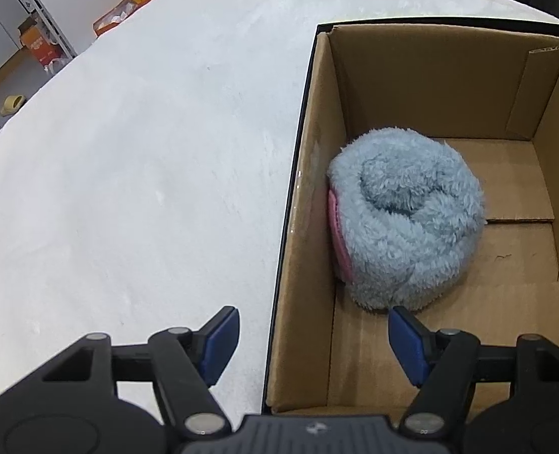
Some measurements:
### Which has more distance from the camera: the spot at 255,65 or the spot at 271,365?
The spot at 255,65.

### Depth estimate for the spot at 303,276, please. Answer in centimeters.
14.3 cm.

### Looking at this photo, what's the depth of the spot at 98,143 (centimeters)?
37.6 cm.

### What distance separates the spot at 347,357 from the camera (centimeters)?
19.6 cm.

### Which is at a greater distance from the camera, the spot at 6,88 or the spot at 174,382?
The spot at 6,88.

